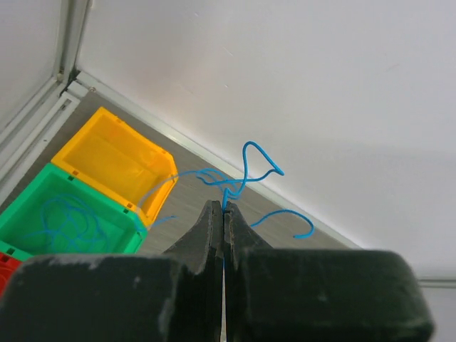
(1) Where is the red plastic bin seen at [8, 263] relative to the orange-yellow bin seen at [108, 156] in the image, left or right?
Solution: left
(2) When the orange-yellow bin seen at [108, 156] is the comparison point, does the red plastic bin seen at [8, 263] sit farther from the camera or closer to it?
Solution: closer
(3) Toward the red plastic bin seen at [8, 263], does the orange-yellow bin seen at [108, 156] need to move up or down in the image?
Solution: down
